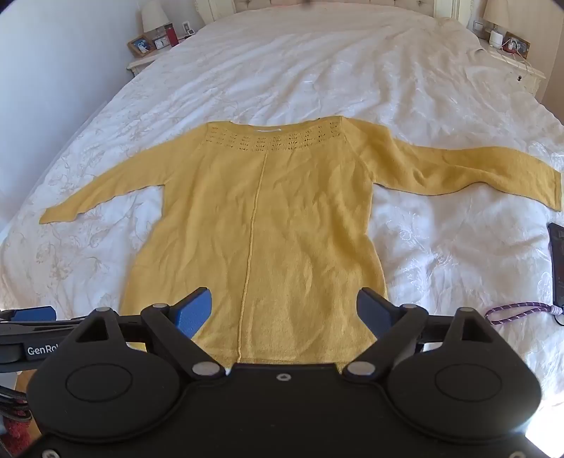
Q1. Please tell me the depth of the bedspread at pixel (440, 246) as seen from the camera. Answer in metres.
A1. 0.339

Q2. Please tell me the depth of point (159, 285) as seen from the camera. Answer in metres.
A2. 0.361

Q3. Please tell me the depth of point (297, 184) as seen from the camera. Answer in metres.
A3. 0.434

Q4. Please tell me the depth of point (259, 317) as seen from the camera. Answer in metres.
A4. 0.325

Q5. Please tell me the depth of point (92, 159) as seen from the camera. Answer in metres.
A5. 0.561

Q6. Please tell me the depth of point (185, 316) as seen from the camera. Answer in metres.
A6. 0.103

